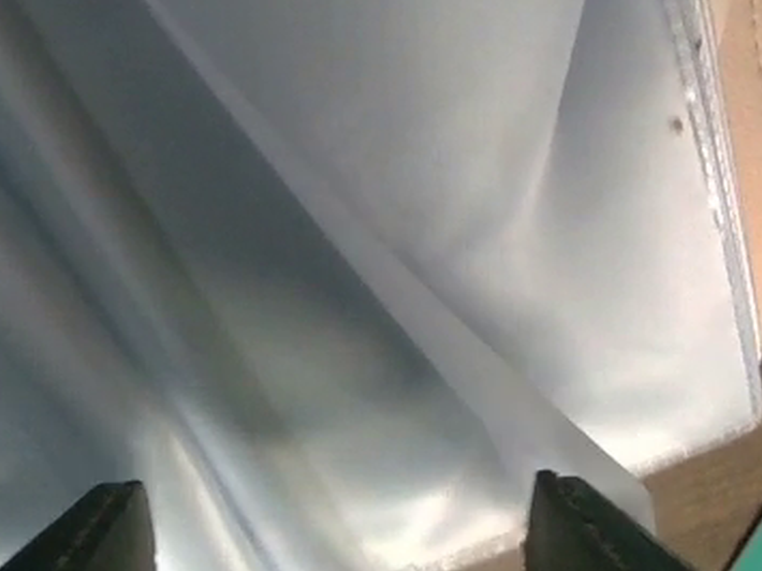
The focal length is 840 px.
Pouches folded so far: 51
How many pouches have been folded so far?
So far, 51 pouches have been folded.
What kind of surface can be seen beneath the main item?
A brown, wood-like surface
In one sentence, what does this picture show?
It shows a close-up of a creased, silvery, reflective sheet or pouch, with two dark gripper tips at the bottom.
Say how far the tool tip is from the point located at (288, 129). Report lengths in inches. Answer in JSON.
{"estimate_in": 1.8}
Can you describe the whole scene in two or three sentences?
A shiny, silvery sheet or pouch with folds and creases fills most of the view. A brown surface shows along the right and lower right, with a bit of green in the bottom right corner. Two dark gripper fingertips poke in from the bottom edge.
